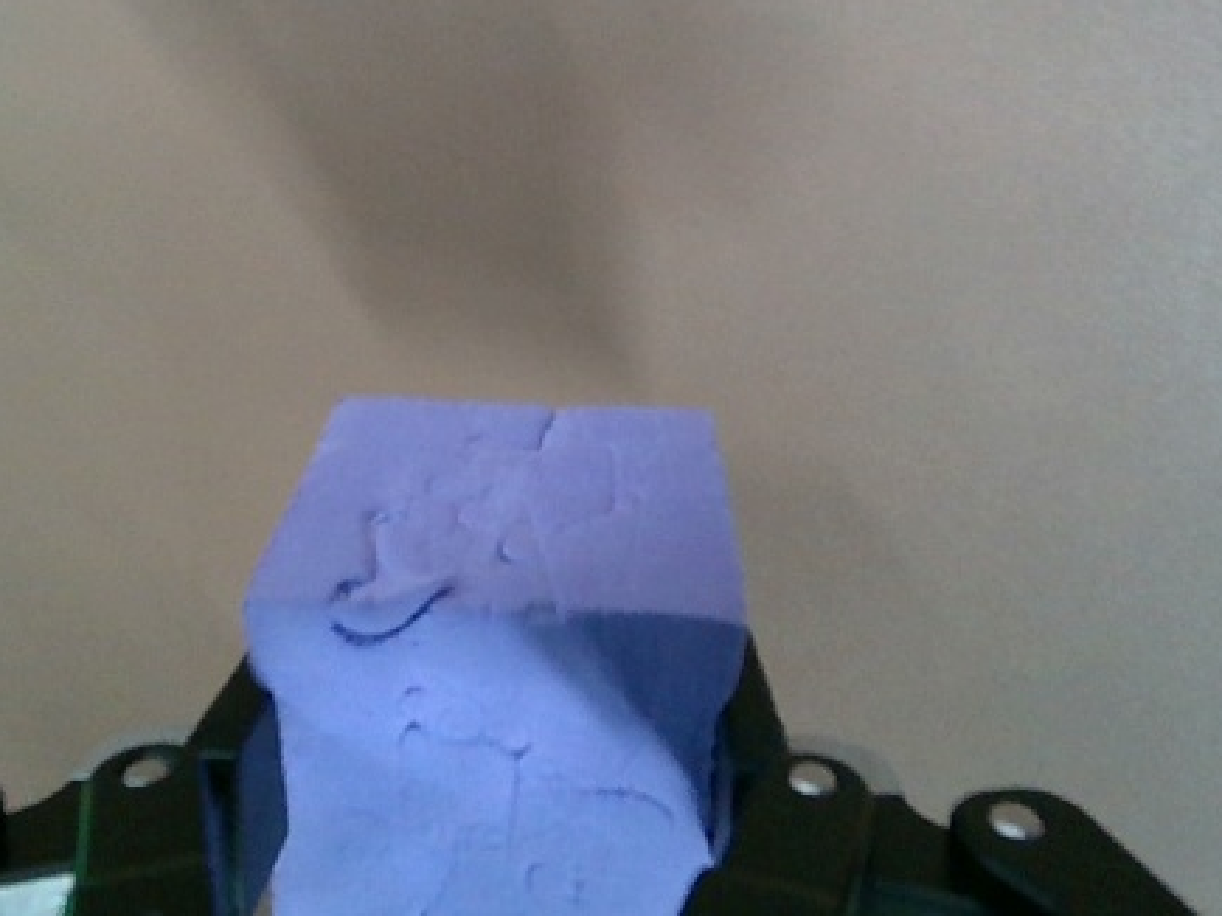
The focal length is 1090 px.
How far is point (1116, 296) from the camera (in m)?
0.224
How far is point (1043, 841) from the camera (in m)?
0.102
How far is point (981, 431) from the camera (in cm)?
24.4
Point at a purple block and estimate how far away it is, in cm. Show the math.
Position in the image: (495, 608)
Endpoints: (262, 679), (734, 679)
Apparent size = 734 - 262 = 472 px
Physical size ≈ 5.8 cm
Depth = focal length · physical size / apparent size = 1090 · 5.8 / 472 = 13.4 cm
